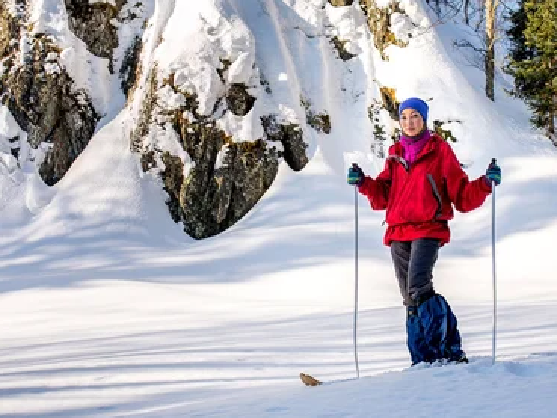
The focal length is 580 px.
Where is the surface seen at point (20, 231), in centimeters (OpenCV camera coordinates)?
(-563, 48, 1313)

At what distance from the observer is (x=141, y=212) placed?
13581 millimetres

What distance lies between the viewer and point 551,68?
45.6ft

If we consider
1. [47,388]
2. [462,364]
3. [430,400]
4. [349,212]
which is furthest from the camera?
[349,212]

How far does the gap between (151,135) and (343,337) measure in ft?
32.4

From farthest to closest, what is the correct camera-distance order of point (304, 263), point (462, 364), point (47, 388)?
point (304, 263) > point (47, 388) > point (462, 364)

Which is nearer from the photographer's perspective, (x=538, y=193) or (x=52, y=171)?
(x=538, y=193)

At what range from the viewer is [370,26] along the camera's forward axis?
650 inches

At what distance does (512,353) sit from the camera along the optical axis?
4.56 meters

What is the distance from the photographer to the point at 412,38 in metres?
15.8

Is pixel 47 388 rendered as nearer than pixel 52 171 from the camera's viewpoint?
Yes

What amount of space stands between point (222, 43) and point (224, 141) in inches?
102

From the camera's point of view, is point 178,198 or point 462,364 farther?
point 178,198

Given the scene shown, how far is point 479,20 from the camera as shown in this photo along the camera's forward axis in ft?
82.6

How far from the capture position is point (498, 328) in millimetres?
5680

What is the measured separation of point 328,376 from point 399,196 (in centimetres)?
145

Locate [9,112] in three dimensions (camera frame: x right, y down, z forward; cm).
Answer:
(-651, -237, 1443)

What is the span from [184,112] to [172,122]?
398mm

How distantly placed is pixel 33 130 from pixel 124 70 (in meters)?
2.88

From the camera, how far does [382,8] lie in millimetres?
16240

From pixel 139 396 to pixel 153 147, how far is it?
35.3 ft

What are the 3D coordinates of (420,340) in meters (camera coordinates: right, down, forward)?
(0.97, 0.90, 3.96)

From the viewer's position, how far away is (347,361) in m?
4.82
